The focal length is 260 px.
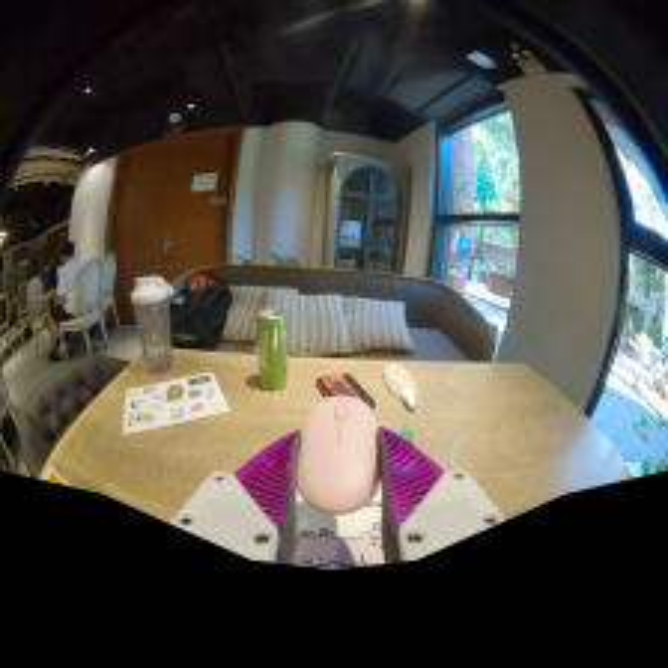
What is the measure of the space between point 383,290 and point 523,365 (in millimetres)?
973

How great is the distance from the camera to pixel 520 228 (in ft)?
3.59

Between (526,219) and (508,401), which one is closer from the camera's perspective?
(508,401)

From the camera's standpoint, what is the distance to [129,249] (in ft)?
8.18

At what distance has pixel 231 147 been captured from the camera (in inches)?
95.24

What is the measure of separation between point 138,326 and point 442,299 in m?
1.54

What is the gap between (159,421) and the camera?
35.5 cm

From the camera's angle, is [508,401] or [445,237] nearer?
[508,401]

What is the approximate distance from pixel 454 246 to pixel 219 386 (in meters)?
2.20

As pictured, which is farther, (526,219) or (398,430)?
(526,219)

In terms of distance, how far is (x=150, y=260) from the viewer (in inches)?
103.58

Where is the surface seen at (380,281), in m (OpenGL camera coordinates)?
(0.275, 0.310, -1.535)

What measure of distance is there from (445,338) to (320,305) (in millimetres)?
718

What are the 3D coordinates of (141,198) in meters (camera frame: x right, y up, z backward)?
(-2.533, 1.774, -2.321)

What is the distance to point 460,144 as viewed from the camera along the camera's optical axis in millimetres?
1705

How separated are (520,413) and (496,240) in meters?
1.56

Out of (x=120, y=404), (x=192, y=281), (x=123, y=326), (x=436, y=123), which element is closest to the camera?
(x=120, y=404)

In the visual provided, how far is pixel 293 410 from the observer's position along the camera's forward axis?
44.7 centimetres

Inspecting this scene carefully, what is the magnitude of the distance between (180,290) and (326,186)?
199.0 cm

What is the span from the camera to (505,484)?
0.896ft

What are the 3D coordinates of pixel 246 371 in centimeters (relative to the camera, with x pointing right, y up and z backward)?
(-19.8, -8.5, -55.9)

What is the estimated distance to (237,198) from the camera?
2.54 m

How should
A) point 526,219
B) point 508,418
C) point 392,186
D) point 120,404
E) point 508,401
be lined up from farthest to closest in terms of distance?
point 392,186
point 526,219
point 508,401
point 508,418
point 120,404
